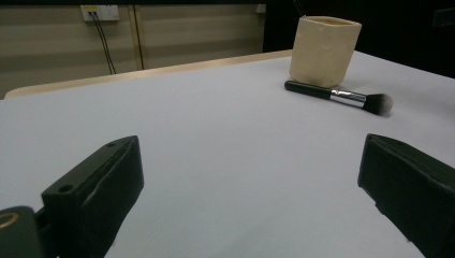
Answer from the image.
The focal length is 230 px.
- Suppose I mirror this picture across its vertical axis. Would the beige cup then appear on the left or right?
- Left.
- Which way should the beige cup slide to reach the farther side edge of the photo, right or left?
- Left.
